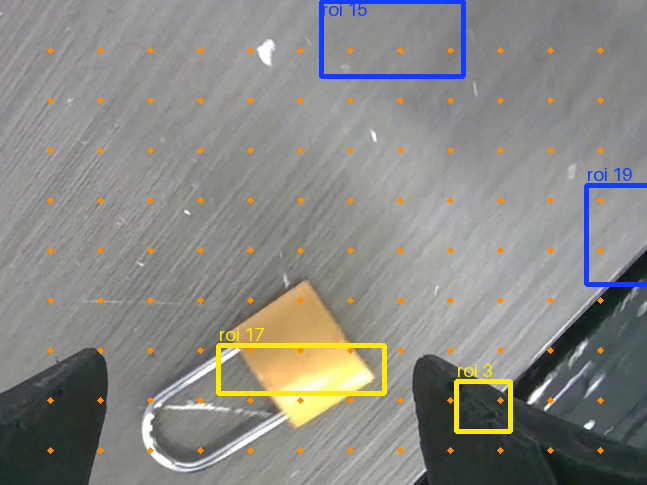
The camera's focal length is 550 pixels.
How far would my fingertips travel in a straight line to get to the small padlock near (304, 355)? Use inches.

approx. 4.1 inches

